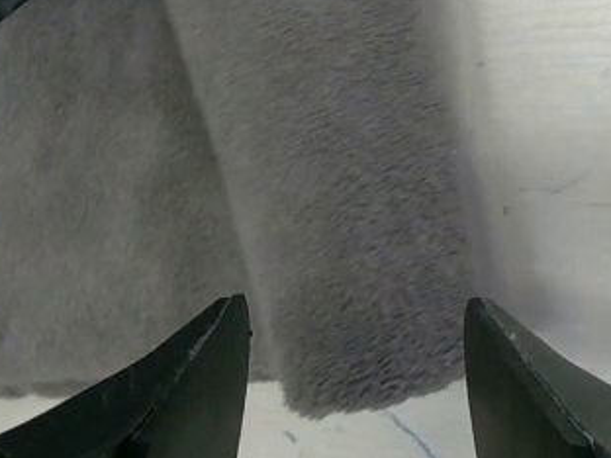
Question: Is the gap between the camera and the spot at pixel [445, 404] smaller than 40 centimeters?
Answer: Yes.

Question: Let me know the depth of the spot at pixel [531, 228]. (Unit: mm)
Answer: 217

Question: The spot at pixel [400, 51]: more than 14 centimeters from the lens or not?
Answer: Yes.

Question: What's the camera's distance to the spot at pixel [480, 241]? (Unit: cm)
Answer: 22.4

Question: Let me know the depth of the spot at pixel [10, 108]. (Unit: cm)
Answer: 27.2

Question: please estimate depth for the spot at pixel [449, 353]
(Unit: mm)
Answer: 193

